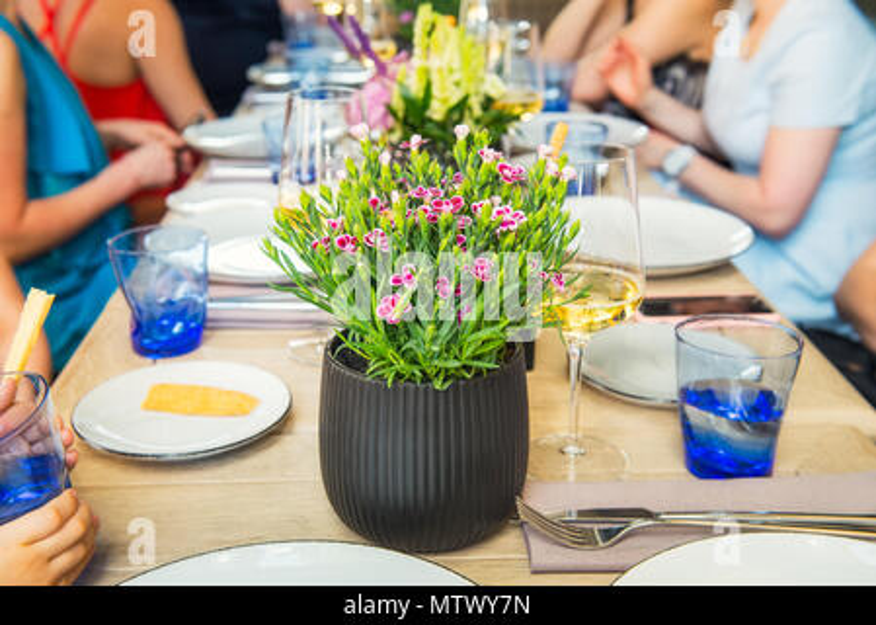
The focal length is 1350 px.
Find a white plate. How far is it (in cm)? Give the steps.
Position in the image: (299, 569)
Endpoints: (123, 584), (467, 581)
Size in pixels = √((467 − 123)² + (584 − 581)²) = 344 px
Real size ≈ 19.6 cm
Distance from the camera = focal length × real size ÷ size in pixels = 1350 × 19.6 ÷ 344 = 76.9 cm
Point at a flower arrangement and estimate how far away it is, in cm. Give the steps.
Position in the image: (432, 254)
Endpoints: (291, 278), (576, 231)
Size in pixels = √((576 − 291)² + (278 − 231)²) = 289 px
Real size ≈ 16.5 cm
Distance from the camera = focal length × real size ÷ size in pixels = 1350 × 16.5 ÷ 289 = 77.1 cm
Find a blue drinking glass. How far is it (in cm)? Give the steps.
Position in the image: (734, 391)
Endpoints: (724, 477), (740, 317)
Size in pixels = √((740 − 724)² + (477 − 317)²) = 161 px
Real size ≈ 10.7 cm
Distance from the camera = focal length × real size ÷ size in pixels = 1350 × 10.7 ÷ 161 = 89.7 cm
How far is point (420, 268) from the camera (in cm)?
75.2
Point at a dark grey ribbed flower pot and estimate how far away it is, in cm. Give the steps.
Position in the image: (424, 456)
Endpoints: (320, 454), (527, 456)
Size in pixels = √((527 − 320)² + (456 − 454)²) = 207 px
Real size ≈ 12.1 cm
Distance from the camera = focal length × real size ÷ size in pixels = 1350 × 12.1 ÷ 207 = 78.9 cm
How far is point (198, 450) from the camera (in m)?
0.904
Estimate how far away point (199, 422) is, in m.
0.953
